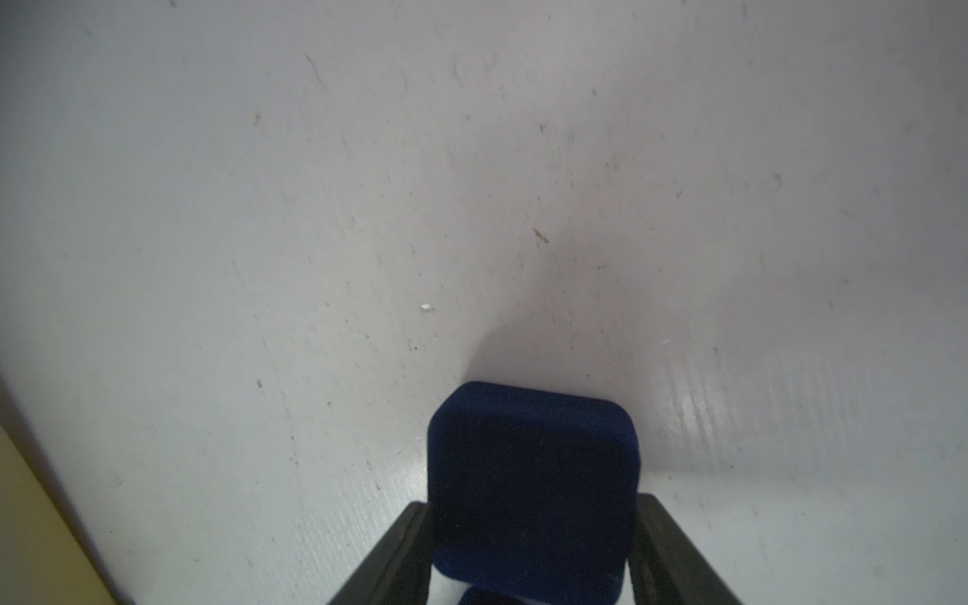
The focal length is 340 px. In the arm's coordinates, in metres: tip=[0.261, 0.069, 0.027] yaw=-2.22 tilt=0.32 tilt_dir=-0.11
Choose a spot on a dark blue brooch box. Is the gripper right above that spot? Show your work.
Dark blue brooch box: at (532, 487)
Spot straight below the gripper: (526, 511)
Offset right in the picture ~ 0.002 m
Offset up in the picture ~ 0.010 m
Picture right, in the arm's axes = (cos(yaw), sin(yaw)) = (cos(-2.22), sin(-2.22)) = (-0.605, -0.797)
Picture up, in the arm's axes = (-sin(yaw), cos(yaw)) = (0.797, -0.605)
Move = offset right * picture right + offset up * picture up = 0.002 * (-0.605, -0.797) + 0.010 * (0.797, -0.605) = (0.007, -0.008) m
Goal = tip + move = (0.261, 0.069) + (0.007, -0.008) = (0.268, 0.061) m
Distance to move = sqrt(0.007**2 + (-0.008)**2) = 0.011 m
Lined up (within 0.02 m)? 0.011 < 0.02, so yes
